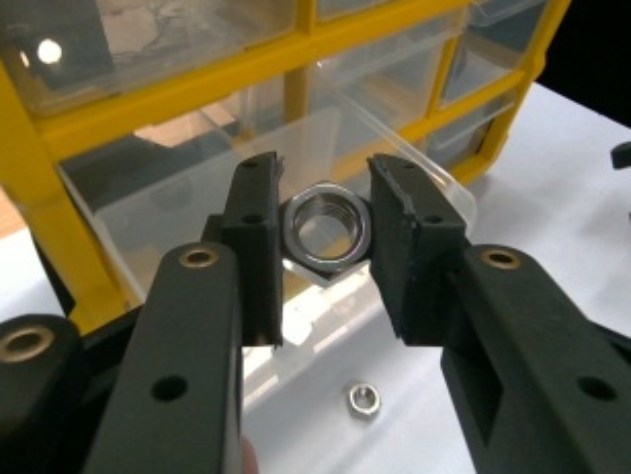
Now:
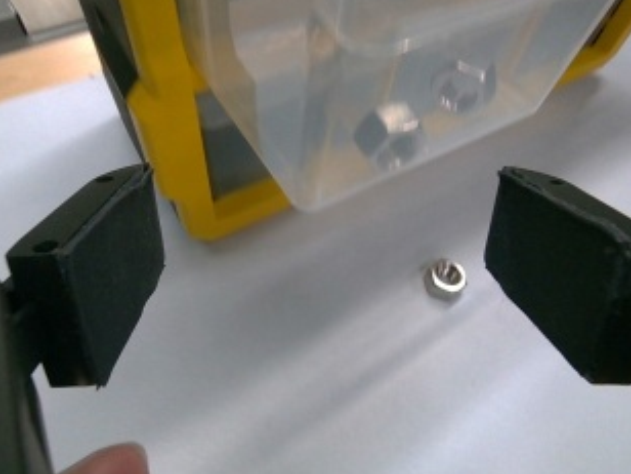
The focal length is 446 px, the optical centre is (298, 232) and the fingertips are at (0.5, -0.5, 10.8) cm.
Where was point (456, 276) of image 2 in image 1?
[372, 398]
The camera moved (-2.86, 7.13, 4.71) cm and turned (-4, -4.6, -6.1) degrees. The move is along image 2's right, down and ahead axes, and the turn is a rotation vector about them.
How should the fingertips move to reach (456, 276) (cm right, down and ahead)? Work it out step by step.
In image 1: (372, 398)
Lens distortion: small
Corrected for the turn = (372, 398) rotated by (4, 4.6, 6.1) degrees = (391, 374)
Parallax in y = 374 - 276 = 98 px
Pixels from centre = 374 - 232 = 142 px
Depth = (focal length * move down - pixels from centre * move ahead) / parallax = (446 * 7.13 - 142 * 4.71) / 98 = (3179.98 - 668.82) / 98 = 2511.16 / 98 = 25.6 cm
Right of the camera = (x - centre x) * depth / focal length = (456 - 298) * 25.6 / 446 = 9.1 cm
Down from the camera = (y - centre y) * depth / focal length = (276 - 232) * 25.6 / 446 = 2.5 cm
From the fingertips = (right, down, depth) - fingertips = (9.1, 2.5, 25.6) - (0.5, -0.5, 10.8) = (8.6, 3.0, 14.8) cm
Between the fingers? no
